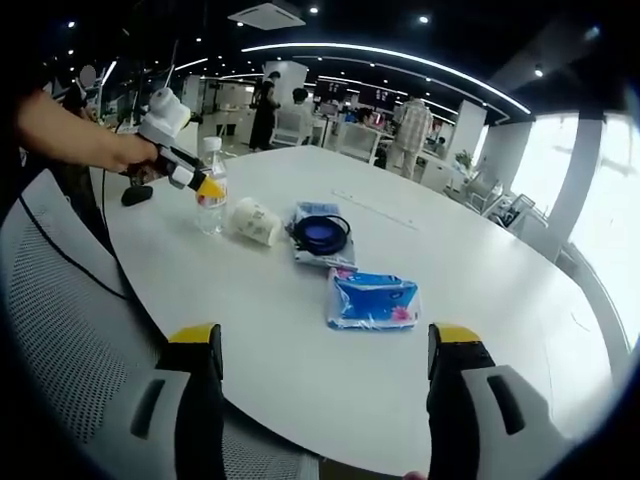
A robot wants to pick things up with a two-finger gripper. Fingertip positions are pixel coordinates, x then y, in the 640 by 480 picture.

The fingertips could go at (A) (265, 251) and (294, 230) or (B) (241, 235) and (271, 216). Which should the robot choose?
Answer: B

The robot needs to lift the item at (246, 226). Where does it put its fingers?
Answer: [[257, 245], [287, 226]]

